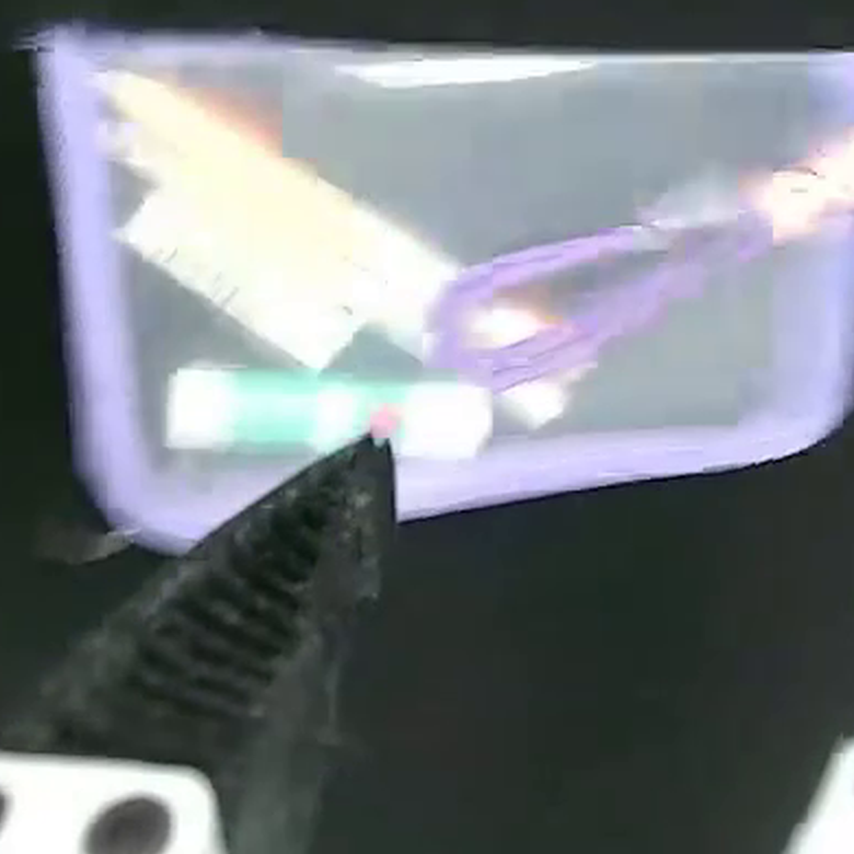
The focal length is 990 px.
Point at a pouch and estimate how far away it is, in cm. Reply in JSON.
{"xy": [449, 139], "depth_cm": 27.9}
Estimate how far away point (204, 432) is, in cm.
27.2
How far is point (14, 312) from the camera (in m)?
0.25
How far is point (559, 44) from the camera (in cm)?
28.4
